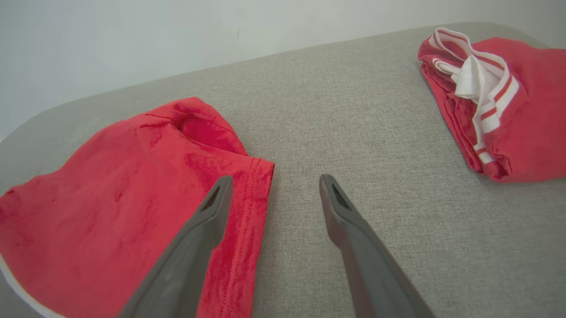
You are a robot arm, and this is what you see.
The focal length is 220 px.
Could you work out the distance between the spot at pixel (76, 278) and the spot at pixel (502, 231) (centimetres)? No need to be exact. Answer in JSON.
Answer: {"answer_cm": 30}
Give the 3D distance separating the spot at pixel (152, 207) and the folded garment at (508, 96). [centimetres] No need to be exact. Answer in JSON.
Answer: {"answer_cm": 27}
